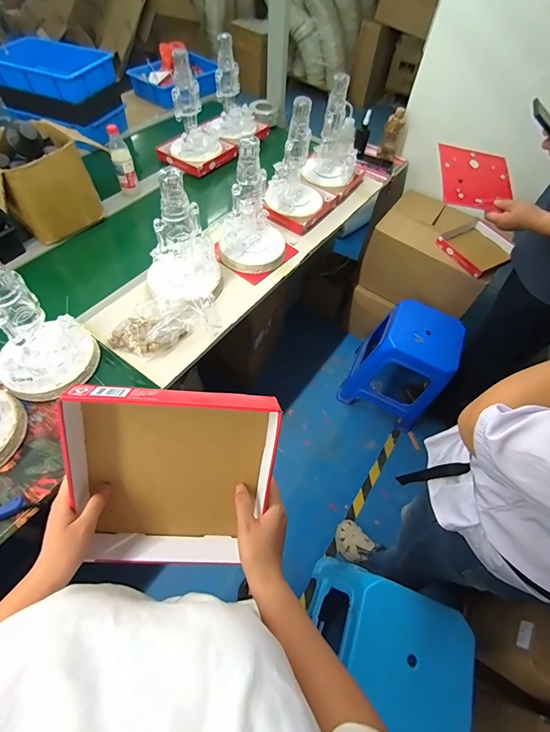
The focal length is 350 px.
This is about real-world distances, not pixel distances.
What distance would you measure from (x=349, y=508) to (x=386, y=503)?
16.7cm

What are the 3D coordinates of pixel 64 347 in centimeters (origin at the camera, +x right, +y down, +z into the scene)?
(-46.9, -4.1, 77.5)

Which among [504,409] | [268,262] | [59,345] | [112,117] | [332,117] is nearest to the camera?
[504,409]

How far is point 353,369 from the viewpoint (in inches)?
64.65

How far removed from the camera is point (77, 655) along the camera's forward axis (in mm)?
257

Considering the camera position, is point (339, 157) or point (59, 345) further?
point (339, 157)

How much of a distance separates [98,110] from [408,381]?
72.04 inches

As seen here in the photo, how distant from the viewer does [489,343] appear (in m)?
1.216

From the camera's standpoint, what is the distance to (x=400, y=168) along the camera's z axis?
1.525 m

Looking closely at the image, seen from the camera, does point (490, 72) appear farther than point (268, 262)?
Yes

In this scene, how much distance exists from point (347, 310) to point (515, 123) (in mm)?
973

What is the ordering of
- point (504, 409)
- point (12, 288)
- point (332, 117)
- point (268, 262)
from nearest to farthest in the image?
1. point (504, 409)
2. point (12, 288)
3. point (268, 262)
4. point (332, 117)

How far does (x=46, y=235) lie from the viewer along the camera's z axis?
1.073 metres

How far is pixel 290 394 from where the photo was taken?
185.3 centimetres

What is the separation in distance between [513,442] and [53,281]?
4.199 feet

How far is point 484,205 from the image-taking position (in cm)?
100.8

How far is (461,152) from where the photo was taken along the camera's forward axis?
1052 mm

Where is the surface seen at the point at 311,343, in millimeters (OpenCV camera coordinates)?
(201, -125, 1903)

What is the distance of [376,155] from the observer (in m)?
1.545

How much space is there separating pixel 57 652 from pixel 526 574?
0.603 metres

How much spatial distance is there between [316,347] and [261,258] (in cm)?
88.4

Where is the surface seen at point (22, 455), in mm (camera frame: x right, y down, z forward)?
(-545, 194, 753)
